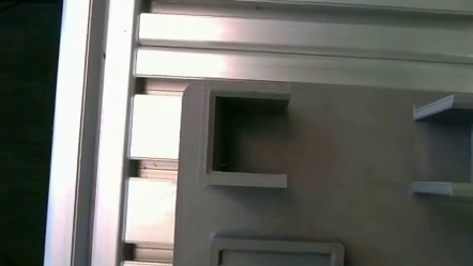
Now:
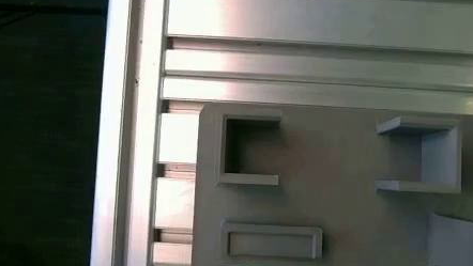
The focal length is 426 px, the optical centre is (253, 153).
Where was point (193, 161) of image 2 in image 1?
[174, 156]
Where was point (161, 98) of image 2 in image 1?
[134, 76]
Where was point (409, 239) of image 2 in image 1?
[454, 257]
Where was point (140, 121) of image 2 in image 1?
[107, 104]
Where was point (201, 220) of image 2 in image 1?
[184, 232]
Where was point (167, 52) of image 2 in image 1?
[142, 17]
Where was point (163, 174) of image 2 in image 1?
[137, 173]
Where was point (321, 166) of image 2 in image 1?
[340, 162]
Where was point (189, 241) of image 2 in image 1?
[170, 260]
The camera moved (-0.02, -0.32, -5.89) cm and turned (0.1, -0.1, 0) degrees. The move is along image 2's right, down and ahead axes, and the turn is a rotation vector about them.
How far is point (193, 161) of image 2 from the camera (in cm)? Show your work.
Match in image 1: (174, 156)
Lens distortion: small
Corrected for the turn = (174, 156) rotated by (-0.1, 0.1, 0) degrees = (175, 157)
Parallax in x = 175 − 193 = -18 px
Pixels from centre = 175 − 253 = -78 px
Depth = (focal length × move right − pixels from centre × move ahead) / parallax = (426 × (-0.02) − (-78) × (-5.89)) / (-18) = (-8.52 − 459.42) / (-18) = -467.94 / (-18) = 26.0 cm
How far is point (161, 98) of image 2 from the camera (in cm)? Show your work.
Match in image 1: (134, 76)
Lens distortion: small
Corrected for the turn = (134, 76) rotated by (-0.1, 0.1, 0) degrees = (135, 77)
Parallax in x = 135 − 161 = -26 px
Pixels from centre = 135 − 253 = -118 px
Depth = (focal length × move right − pixels from centre × move ahead) / parallax = (426 × (-0.02) − (-118) × (-5.89)) / (-26) = (-8.52 − 695.02) / (-26) = -703.54 / (-26) = 27.1 cm
